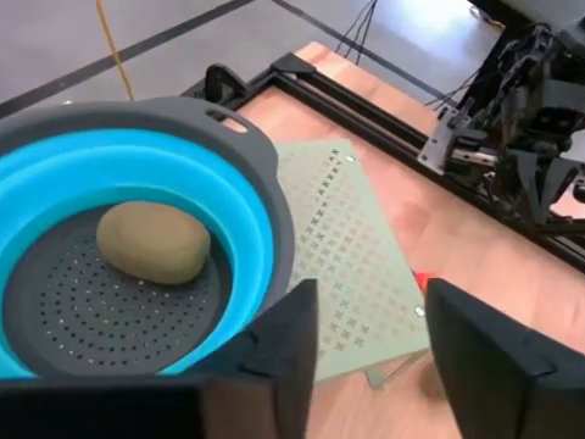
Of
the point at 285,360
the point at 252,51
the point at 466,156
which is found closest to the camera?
the point at 285,360

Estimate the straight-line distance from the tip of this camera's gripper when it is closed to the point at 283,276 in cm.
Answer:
12.0

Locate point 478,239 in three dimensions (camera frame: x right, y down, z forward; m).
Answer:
(0.285, 0.031, 0.577)

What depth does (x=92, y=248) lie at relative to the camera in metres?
0.294

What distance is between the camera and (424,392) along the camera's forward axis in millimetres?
428

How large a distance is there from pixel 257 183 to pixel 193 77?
6.133 ft

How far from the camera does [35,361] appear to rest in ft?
0.775

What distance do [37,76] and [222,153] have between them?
1890 millimetres

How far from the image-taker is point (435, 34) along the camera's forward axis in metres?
2.785

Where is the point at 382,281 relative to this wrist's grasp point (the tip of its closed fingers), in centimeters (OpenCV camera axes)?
(5.4, 3.1, 21.7)

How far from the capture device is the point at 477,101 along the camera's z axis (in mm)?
720

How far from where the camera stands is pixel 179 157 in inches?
11.46

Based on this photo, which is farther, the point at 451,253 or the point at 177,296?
the point at 451,253

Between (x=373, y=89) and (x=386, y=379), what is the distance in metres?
0.536

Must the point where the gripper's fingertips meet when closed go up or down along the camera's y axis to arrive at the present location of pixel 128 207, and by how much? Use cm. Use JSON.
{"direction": "up", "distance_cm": 2.7}

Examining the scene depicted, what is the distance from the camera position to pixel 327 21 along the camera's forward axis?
8.311ft

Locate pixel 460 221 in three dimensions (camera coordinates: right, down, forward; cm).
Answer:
(26.2, 0.3, 59.1)

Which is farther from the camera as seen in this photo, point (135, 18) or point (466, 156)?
point (135, 18)

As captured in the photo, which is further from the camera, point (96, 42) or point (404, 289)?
point (96, 42)

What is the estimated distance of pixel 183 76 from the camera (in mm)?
1950

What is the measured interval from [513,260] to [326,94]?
1.365ft

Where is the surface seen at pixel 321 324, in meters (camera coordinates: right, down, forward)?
(0.022, 0.079, 0.294)

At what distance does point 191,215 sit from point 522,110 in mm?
360

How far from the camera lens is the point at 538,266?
1.864 feet

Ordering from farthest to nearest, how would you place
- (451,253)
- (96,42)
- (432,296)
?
(96,42), (451,253), (432,296)

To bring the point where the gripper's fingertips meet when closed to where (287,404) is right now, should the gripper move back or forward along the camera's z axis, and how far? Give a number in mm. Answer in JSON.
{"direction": "back", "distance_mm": 39}

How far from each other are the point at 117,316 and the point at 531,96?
424mm
